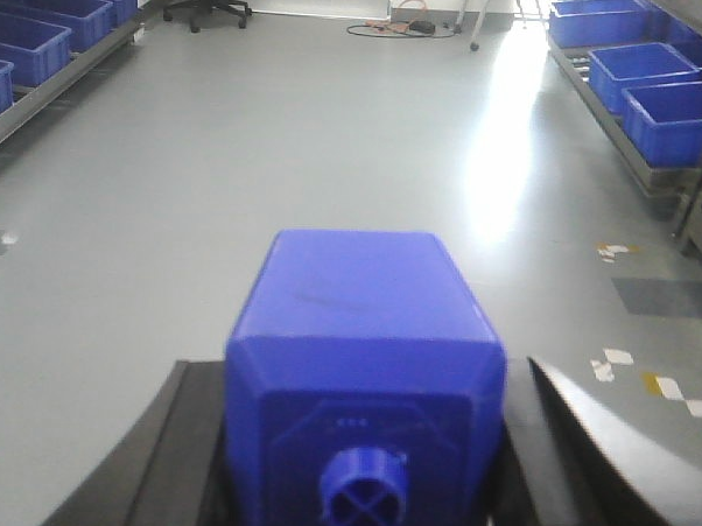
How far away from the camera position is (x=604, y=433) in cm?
8.4

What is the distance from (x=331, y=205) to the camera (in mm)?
2124

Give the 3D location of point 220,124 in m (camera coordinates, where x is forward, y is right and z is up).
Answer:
(2.663, -0.601, 0.644)

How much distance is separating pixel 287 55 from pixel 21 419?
2.706 metres

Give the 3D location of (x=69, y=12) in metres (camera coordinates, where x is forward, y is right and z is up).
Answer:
(2.872, -1.400, 1.251)

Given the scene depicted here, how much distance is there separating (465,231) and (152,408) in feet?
6.501

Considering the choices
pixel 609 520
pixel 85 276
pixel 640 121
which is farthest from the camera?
pixel 640 121

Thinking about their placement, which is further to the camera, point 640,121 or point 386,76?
point 386,76

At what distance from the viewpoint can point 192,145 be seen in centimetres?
248.3

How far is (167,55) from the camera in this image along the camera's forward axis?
11.128ft

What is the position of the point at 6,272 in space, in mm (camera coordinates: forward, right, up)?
(1769, -1035, -27)

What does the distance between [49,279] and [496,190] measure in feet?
5.209

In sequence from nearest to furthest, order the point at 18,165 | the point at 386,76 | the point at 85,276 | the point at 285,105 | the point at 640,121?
1. the point at 85,276
2. the point at 640,121
3. the point at 18,165
4. the point at 285,105
5. the point at 386,76

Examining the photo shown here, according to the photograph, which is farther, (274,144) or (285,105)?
(285,105)

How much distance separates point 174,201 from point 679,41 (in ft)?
7.833

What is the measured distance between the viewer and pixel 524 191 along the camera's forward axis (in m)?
2.259

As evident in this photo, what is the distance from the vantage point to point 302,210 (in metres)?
2.097

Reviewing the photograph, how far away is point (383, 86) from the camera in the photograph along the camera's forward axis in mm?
3113

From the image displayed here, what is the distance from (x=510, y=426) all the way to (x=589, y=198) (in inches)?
92.17

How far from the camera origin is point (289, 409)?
0.078 meters

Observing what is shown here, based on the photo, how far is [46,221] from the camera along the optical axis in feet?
6.555

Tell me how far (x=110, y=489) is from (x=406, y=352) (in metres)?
0.042

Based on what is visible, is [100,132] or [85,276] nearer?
[85,276]
